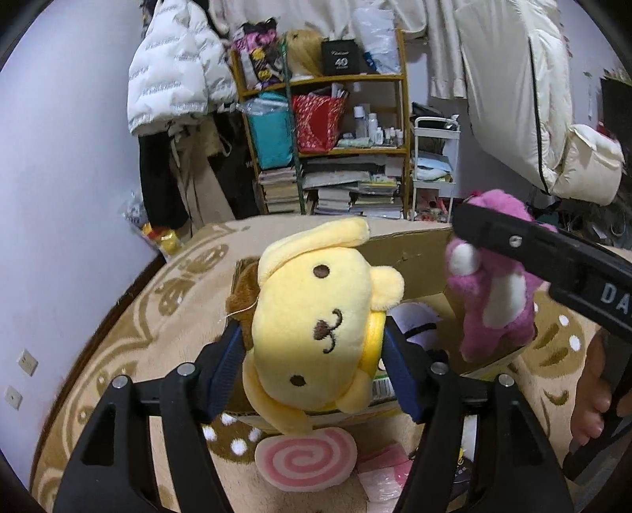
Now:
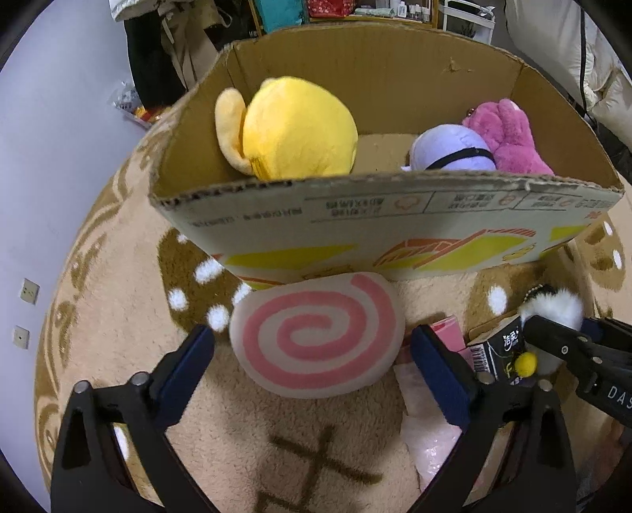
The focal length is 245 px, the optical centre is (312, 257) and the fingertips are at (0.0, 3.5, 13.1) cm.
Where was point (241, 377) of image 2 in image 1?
[256, 482]
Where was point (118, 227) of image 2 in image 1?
[147, 365]
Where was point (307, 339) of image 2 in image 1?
[300, 462]
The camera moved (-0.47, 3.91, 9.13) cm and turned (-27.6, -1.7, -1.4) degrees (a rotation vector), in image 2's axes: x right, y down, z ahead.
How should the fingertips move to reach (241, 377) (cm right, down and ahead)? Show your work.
Match in image 1: (256, 482)
Lens distortion: too large to triangulate
Estimated depth ≈ 13.9 cm
Right of the camera ≈ -4.6 cm
Down from the camera ≈ 7.7 cm
Offset = (right, down, depth) - fingertips = (-4.6, 7.7, 13.9) - (0.0, 3.5, 13.1) = (-4.6, 4.2, 0.8) cm
Between the fingers? no
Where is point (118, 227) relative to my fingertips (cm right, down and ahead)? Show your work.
Match in image 1: (147, 365)
Lens distortion: too large to triangulate
Estimated depth ≈ 20.1 cm
Right of the camera ≈ -21.0 cm
Down from the camera ≈ -3.3 cm
Offset = (right, down, depth) - fingertips = (-21.0, -3.3, 20.1) - (0.0, 3.5, 13.1) = (-21.0, -6.8, 7.0) cm
Between the fingers? no
